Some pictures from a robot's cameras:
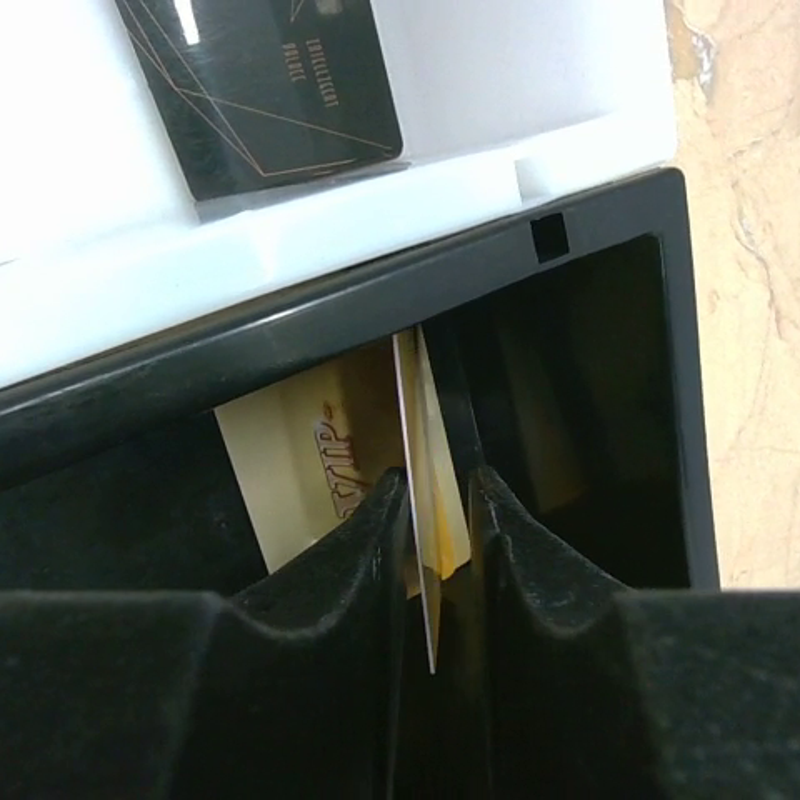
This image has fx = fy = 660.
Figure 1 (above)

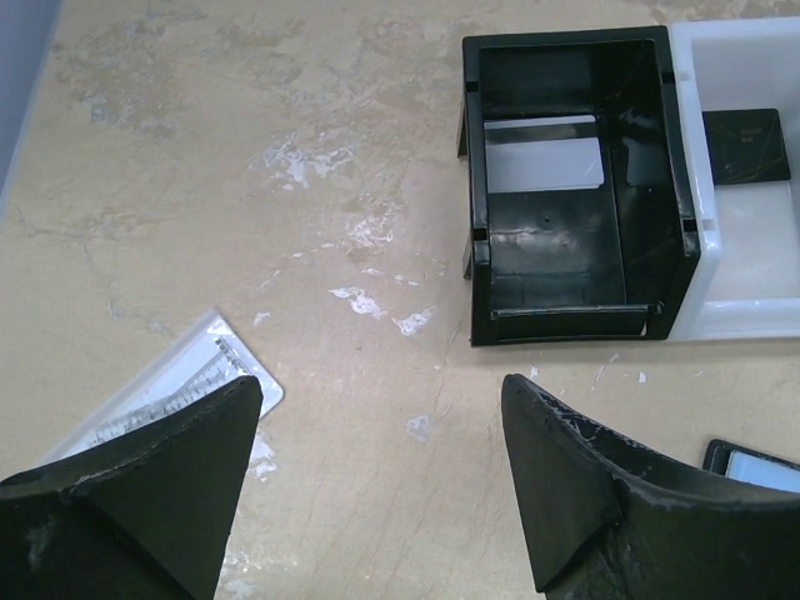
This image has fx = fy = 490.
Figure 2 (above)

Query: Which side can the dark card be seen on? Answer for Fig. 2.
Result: Right.
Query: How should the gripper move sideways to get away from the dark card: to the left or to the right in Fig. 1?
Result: Right.
